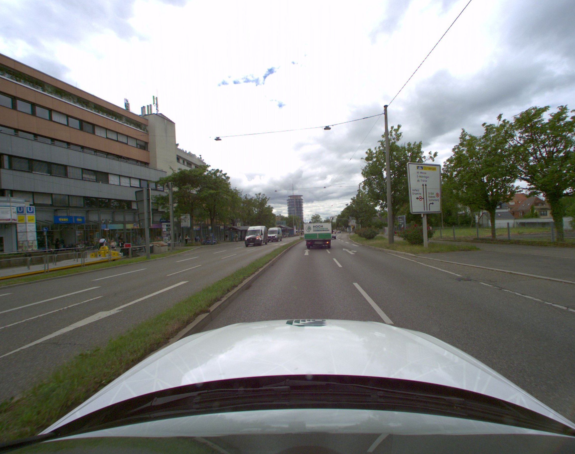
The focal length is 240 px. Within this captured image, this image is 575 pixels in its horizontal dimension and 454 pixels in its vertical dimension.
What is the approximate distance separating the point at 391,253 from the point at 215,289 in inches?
463

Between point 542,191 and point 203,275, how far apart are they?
17728mm

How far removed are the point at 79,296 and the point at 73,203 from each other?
116 feet

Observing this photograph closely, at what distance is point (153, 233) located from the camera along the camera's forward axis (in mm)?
44185

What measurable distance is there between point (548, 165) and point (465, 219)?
234 ft

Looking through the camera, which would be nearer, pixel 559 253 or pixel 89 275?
pixel 559 253

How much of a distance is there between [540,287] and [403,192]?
553 inches

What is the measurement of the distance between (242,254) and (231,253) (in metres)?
2.55

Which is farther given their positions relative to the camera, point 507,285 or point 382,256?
point 382,256

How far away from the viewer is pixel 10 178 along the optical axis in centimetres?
2856

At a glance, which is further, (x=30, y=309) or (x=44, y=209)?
(x=44, y=209)

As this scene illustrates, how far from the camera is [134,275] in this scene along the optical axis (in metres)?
11.0

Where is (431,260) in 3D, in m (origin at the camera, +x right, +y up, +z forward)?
(6.39, -1.47, 10.27)

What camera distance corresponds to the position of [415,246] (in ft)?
51.5

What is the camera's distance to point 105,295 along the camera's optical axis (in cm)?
709

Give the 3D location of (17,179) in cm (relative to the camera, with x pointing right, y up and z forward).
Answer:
(-2990, 514, 2900)

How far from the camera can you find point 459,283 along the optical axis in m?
6.34

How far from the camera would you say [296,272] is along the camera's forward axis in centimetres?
878

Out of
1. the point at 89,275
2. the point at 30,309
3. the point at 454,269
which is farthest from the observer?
the point at 89,275

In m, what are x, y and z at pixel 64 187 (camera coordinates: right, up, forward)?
(-28.39, 4.93, 33.03)

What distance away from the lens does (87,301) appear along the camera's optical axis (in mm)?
6414

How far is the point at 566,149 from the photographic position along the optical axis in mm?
12909

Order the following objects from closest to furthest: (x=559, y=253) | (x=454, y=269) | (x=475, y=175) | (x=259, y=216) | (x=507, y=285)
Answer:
1. (x=507, y=285)
2. (x=454, y=269)
3. (x=559, y=253)
4. (x=475, y=175)
5. (x=259, y=216)
